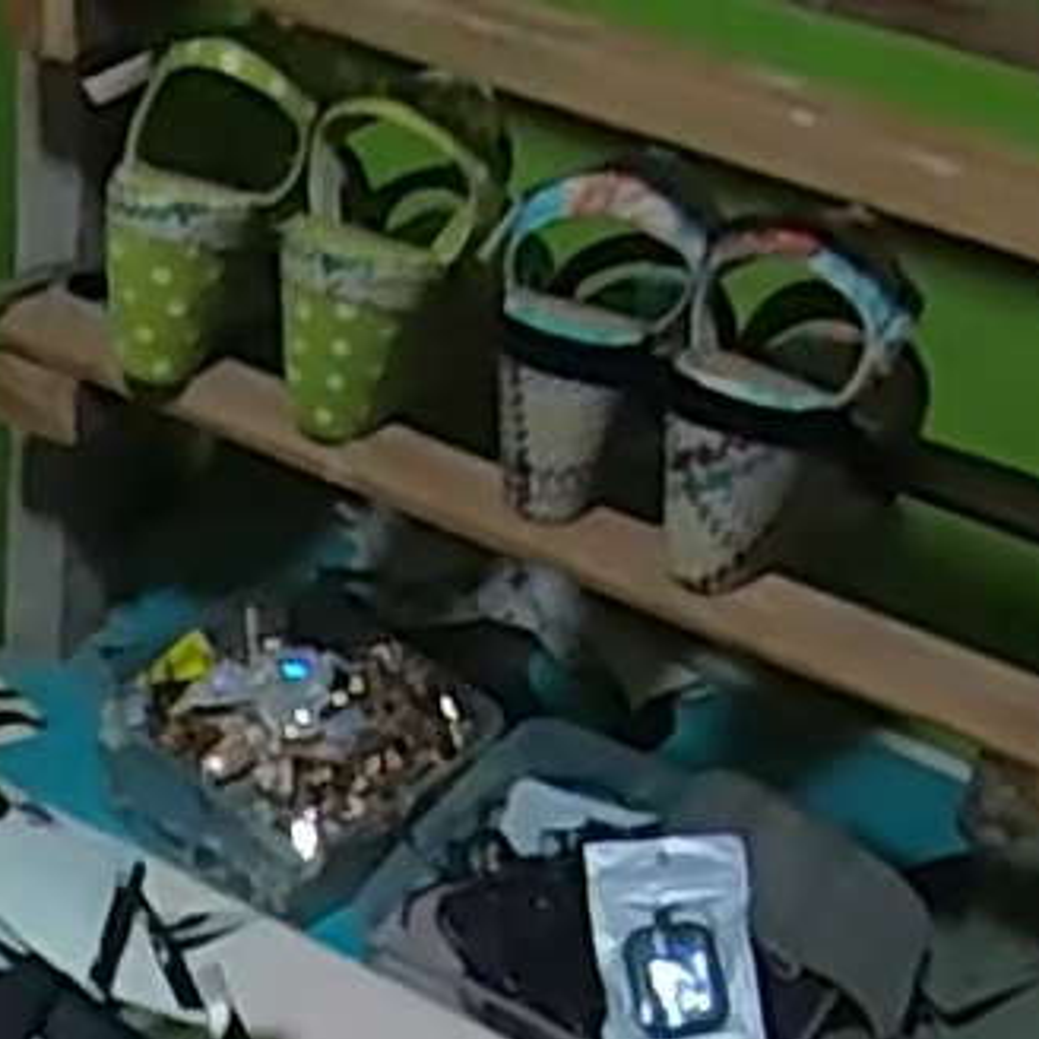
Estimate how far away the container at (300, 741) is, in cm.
104.8
